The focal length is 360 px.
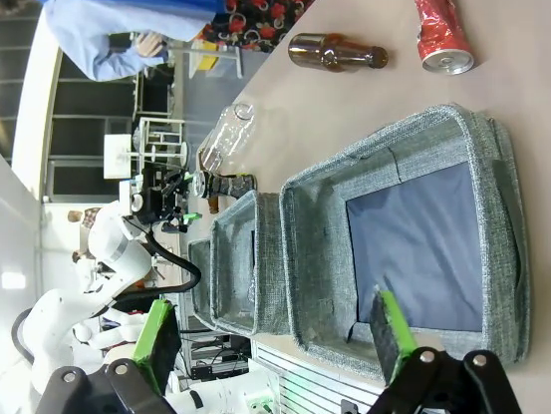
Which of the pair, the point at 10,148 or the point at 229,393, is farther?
the point at 10,148

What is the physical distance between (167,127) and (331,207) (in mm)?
5059

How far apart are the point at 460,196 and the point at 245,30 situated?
1.092 metres

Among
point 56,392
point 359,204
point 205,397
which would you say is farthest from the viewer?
point 205,397

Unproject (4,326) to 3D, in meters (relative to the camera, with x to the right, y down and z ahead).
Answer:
(-2.857, 1.270, 2.909)

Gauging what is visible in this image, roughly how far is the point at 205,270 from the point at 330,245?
59.8 cm

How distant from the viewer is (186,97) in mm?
5195

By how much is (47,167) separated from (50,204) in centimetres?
68.6

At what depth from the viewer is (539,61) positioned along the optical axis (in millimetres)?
230

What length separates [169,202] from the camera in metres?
0.808

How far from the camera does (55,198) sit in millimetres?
5333

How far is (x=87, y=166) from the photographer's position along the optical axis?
5.554 meters

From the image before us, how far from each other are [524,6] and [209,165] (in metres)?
0.960

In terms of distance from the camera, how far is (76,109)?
5512 millimetres

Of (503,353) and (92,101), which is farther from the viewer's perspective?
(92,101)

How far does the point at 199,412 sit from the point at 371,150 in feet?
3.057

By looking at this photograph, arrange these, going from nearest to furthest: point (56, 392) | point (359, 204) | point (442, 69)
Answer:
1. point (56, 392)
2. point (442, 69)
3. point (359, 204)

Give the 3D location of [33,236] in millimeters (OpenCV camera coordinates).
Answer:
(-3660, 452, 4609)

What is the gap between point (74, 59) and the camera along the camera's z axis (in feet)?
3.579

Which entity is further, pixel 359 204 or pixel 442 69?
pixel 359 204

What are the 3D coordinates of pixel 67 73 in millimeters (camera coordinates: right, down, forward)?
(-3735, -2421, 5454)

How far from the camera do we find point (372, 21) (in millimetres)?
421

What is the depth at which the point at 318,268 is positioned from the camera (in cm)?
48.2
